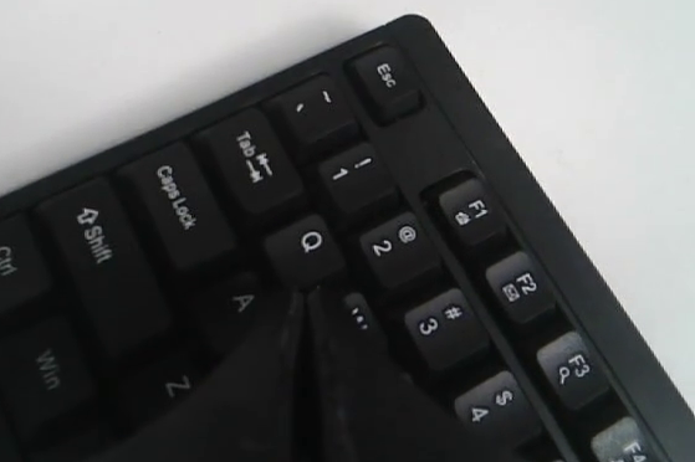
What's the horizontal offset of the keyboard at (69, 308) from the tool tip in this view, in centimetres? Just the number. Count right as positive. -4.8
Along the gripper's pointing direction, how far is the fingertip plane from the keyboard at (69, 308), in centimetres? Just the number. 1.1
